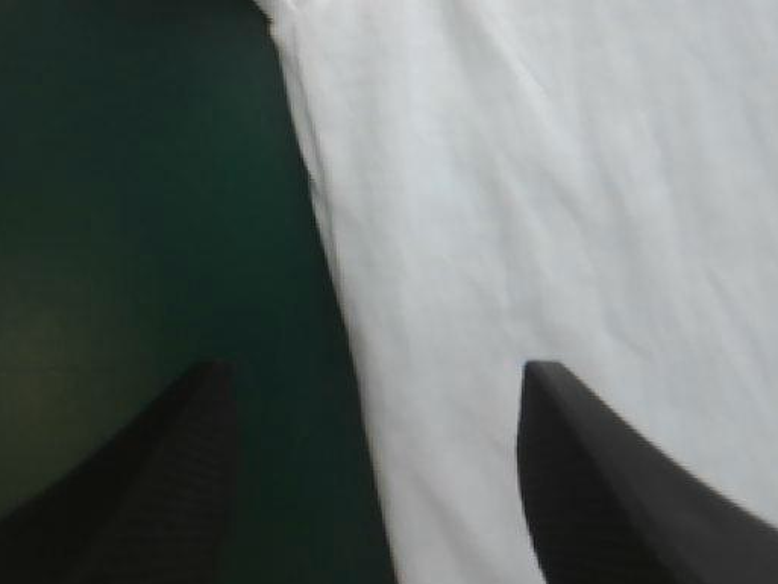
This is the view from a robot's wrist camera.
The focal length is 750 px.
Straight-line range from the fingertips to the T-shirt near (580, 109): 9.2 cm.
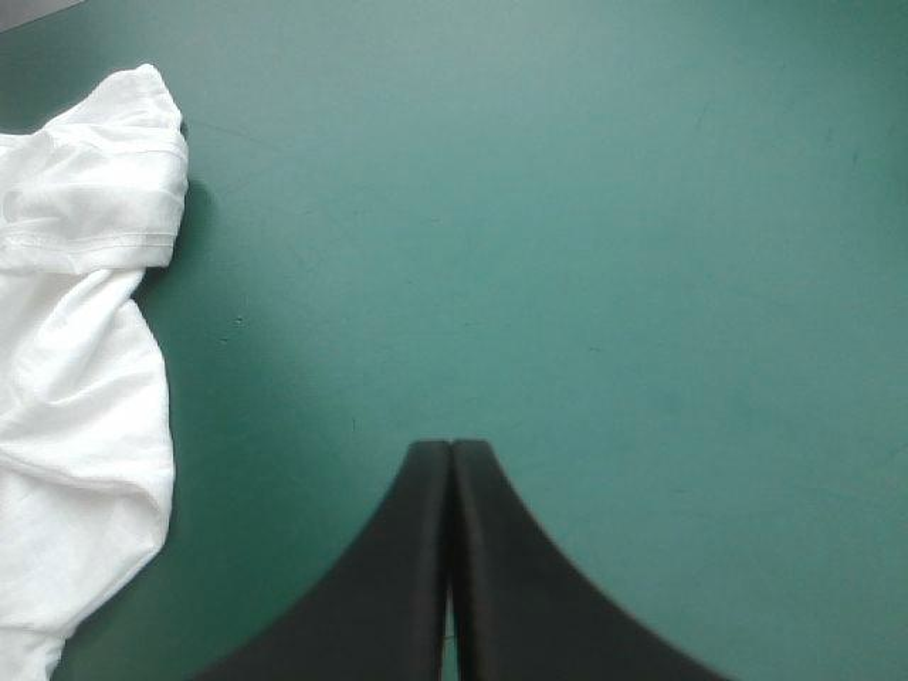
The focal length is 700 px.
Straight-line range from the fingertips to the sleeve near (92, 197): 31.3 cm.
